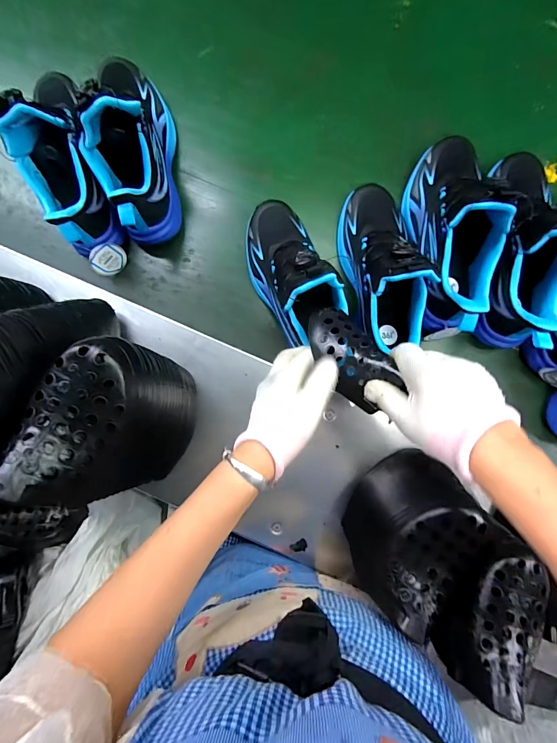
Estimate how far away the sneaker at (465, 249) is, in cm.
45.0
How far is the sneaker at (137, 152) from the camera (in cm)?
45.7
